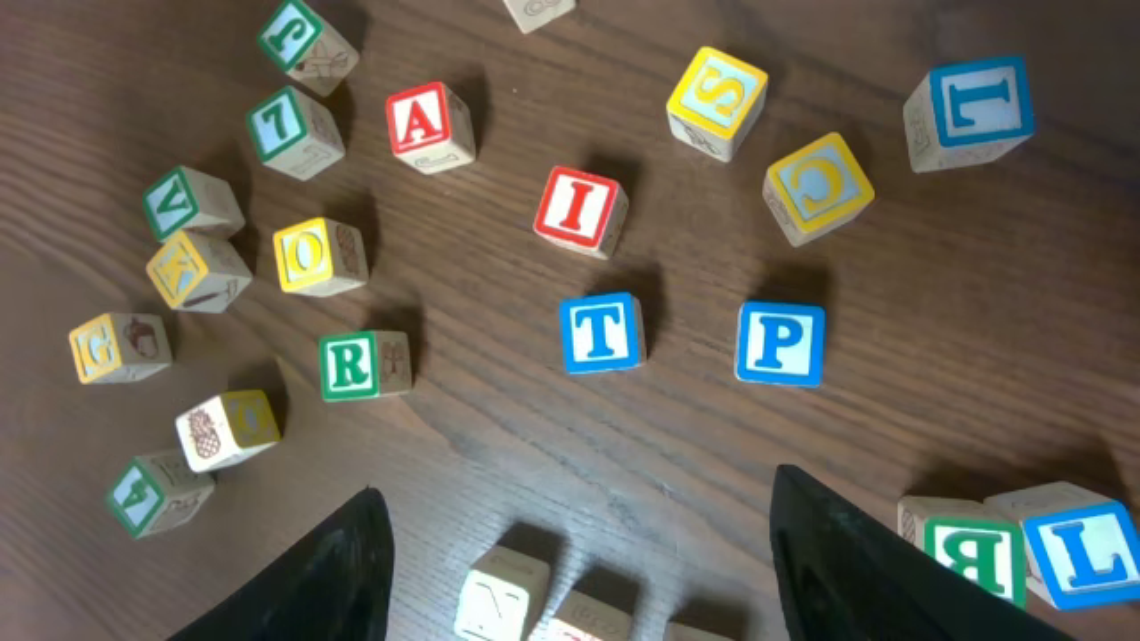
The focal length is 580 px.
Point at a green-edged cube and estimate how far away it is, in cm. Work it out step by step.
Pixel: (366, 357)
Opposite edges: (320, 368), (409, 362)
Size in the image = √((409 - 320)² + (368 - 362)²) = 89 px
Physical size ≈ 4.0 cm
Depth = focal length · physical size / size in the image = 580 · 4.0 / 89 = 26.1 cm
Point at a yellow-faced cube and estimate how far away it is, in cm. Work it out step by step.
Pixel: (816, 186)
Opposite edges: (795, 152), (836, 226)
Size in the image = √((836 - 795)² + (226 - 152)²) = 85 px
Physical size ≈ 3.2 cm
Depth = focal length · physical size / size in the image = 580 · 3.2 / 85 = 21.8 cm
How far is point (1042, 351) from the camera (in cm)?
21.9
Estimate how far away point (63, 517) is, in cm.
33.8
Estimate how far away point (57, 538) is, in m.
0.338
